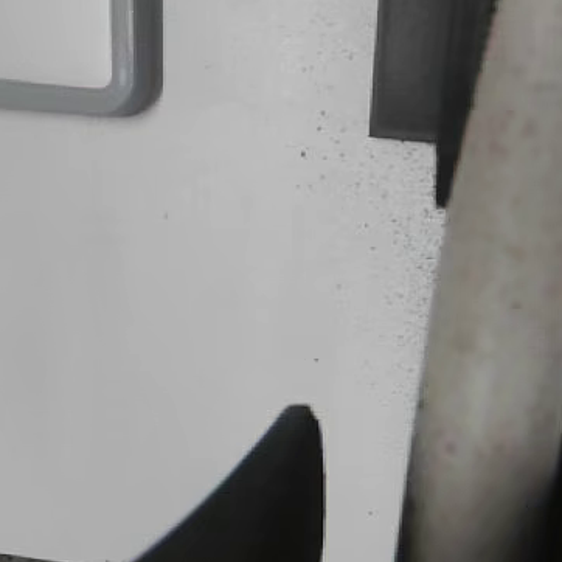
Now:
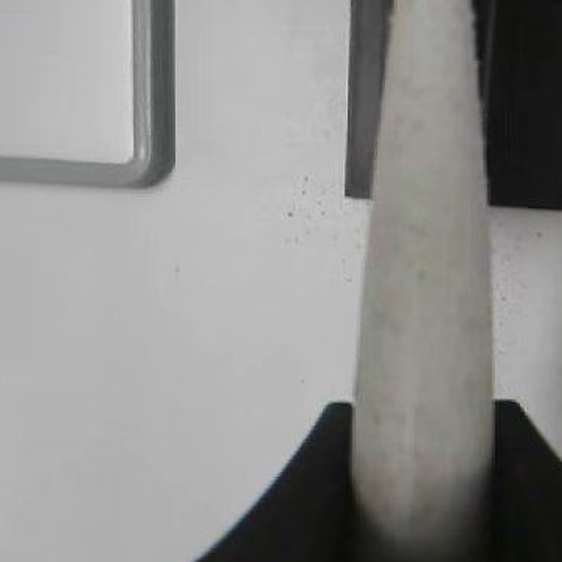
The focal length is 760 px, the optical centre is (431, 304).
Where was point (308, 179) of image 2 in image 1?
[325, 114]
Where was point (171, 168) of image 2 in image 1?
[158, 95]
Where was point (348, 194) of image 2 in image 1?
[374, 134]
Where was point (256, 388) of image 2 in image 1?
[263, 356]
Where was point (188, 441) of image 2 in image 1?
[185, 411]
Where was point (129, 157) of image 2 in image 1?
[107, 81]
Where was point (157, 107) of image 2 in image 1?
[140, 19]
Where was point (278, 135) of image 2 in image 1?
[289, 58]
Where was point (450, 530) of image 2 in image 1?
moved
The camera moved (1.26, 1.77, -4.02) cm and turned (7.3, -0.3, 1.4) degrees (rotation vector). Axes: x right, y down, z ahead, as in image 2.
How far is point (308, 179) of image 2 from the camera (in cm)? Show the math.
In image 1: (325, 114)
Lens distortion: small
Corrected for the turn = (325, 114) rotated by (-7.3, 0.3, -1.4) degrees = (328, 217)
Disparity in y = 217 − 179 = 38 px
Pixels from centre = 217 − 304 = -87 px
Depth = (focal length × move down − pixels from centre × move ahead) ÷ disparity = (760 × 1.77 − (-87) × (-4.02)) ÷ 38 = (1345.2 − 349.74) ÷ 38 = 995.46 ÷ 38 = 26.2 cm
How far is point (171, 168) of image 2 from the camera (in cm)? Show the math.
In image 1: (158, 95)
Lens distortion: small
Corrected for the turn = (158, 95) rotated by (-7.3, 0.3, -1.4) degrees = (166, 203)
Disparity in y = 203 − 168 = 35 px
Pixels from centre = 203 − 304 = -101 px
Depth = (focal length × move down − pixels from centre × move ahead) ÷ disparity = (760 × 1.77 − (-101) × (-4.02)) ÷ 35 = (1345.2 − 406.02) ÷ 35 = 939.18 ÷ 35 = 26.8 cm
